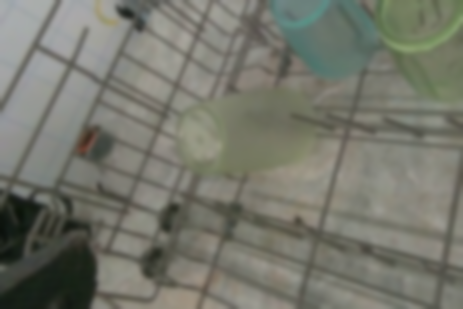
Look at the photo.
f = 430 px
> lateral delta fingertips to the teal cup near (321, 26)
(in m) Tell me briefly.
From here, 0.018 m right.
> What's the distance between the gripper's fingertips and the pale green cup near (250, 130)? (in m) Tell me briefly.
Something like 0.261 m.
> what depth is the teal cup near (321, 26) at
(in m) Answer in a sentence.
Its depth is about 0.346 m.
